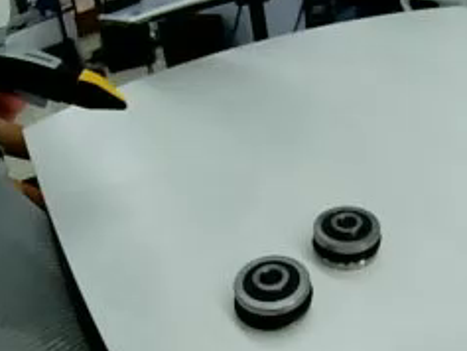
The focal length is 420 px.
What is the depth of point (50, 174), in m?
0.399
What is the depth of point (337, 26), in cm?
74.7
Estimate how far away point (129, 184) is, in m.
0.355
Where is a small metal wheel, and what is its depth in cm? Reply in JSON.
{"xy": [272, 284], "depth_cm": 22.1}
